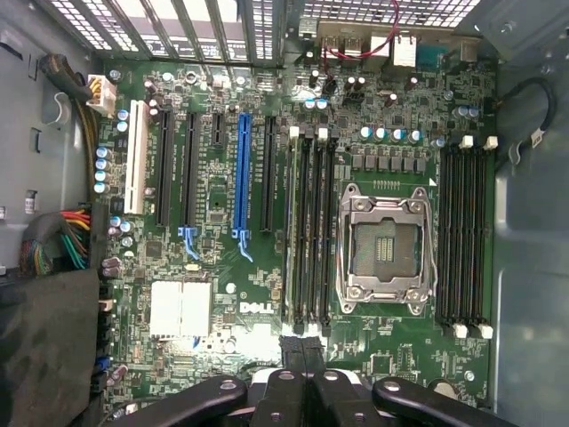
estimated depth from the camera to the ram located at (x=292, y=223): 0.28 m
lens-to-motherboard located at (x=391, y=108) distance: 0.29 m
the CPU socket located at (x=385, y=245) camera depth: 0.28 m
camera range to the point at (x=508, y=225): 0.27 m
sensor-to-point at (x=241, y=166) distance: 0.27 m
